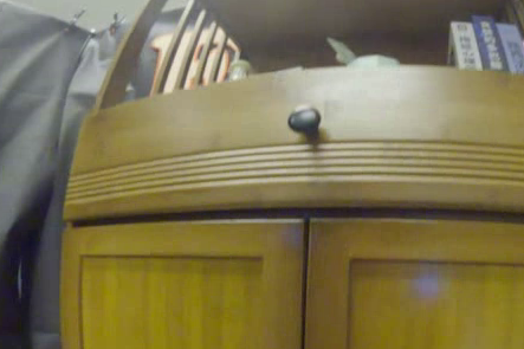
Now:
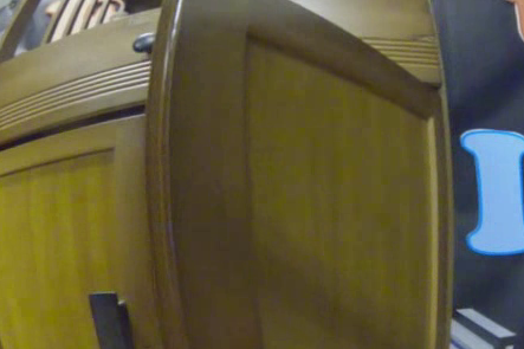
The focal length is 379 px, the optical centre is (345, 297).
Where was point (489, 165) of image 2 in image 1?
out of view
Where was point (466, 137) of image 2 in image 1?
out of view
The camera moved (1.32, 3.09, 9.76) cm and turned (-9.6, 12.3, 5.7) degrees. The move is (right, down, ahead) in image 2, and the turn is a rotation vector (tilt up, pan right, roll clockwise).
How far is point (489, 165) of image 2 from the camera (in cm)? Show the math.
Same point in image 1: out of view, so can't triangulate
Depth by eye ≈ 71.5 cm
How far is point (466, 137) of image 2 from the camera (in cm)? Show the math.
Same point in image 1: out of view, so can't triangulate
Depth by eye ≈ 70.2 cm
